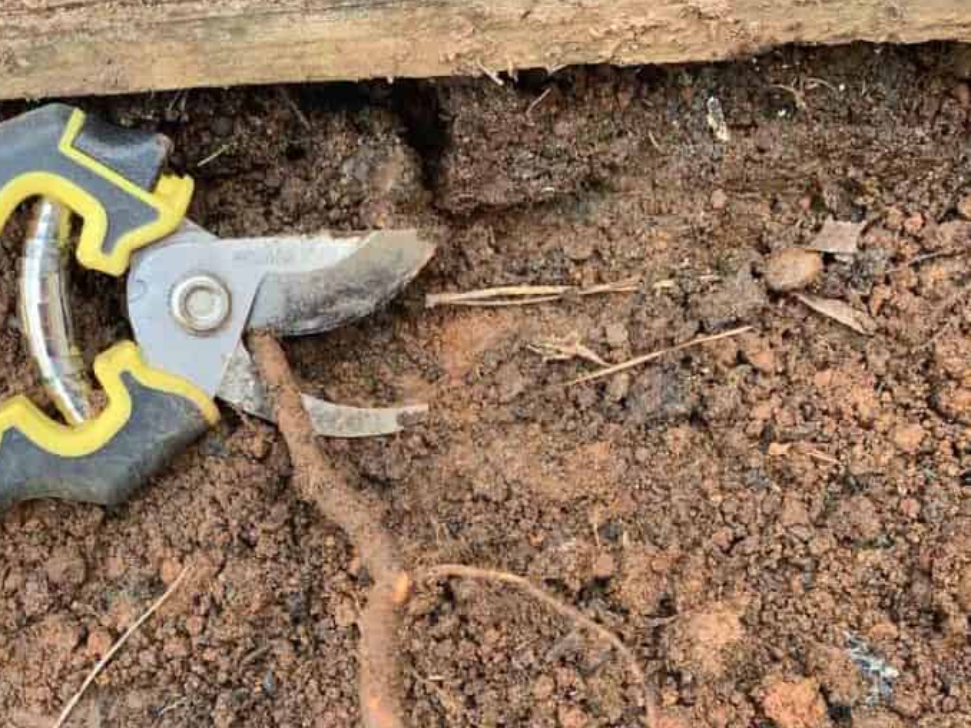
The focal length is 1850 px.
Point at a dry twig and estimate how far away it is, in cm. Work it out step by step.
Pixel: (656, 356)
Endpoints: (560, 386), (749, 326)
Size in pixels = sqrt((749 - 560)^2 + (386 - 326)^2) = 198 px
Actual size: about 4.6 cm
Distance from the camera = focal length * actual size / size in pixels = 1850 * 4.6 / 198 = 43.0 cm
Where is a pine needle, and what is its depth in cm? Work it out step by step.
Pixel: (529, 295)
Endpoints: (426, 301), (638, 287)
Size in pixels = sqrt((638 - 426)^2 + (301 - 287)^2) = 212 px
Actual size: about 5.1 cm
Distance from the camera = focal length * actual size / size in pixels = 1850 * 5.1 / 212 = 44.5 cm
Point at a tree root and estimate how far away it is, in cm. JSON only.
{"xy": [375, 612], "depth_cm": 41.1}
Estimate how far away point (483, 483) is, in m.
0.43
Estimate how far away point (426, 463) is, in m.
0.43
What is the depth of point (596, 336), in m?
0.44
